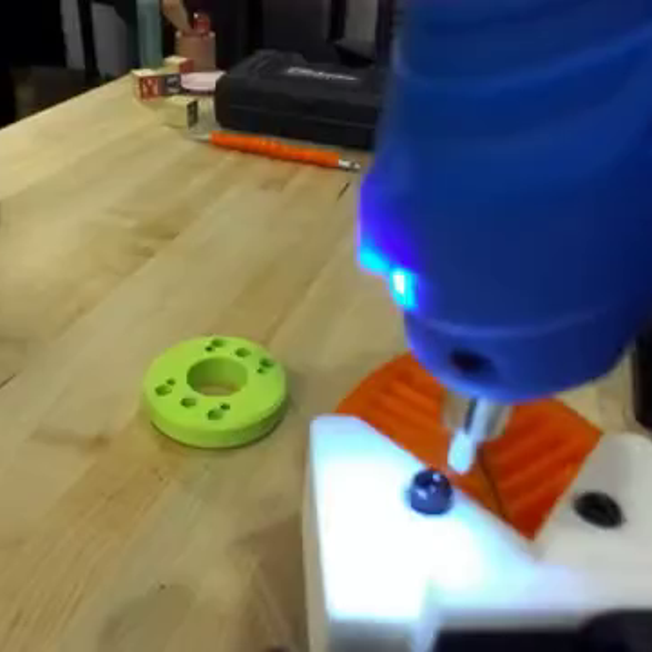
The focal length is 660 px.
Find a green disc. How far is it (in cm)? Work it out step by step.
Pixel: (218, 381)
Edge pixels: (146, 400), (286, 384)
Apparent size = √((286 - 146)² + (400 - 384)²) = 141 px
Physical size ≈ 8.5 cm
Distance = focal length · physical size / apparent size = 660 · 8.5 / 141 = 39.8 cm
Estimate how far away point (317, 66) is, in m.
0.840
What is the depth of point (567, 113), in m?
0.086
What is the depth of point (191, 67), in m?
0.978
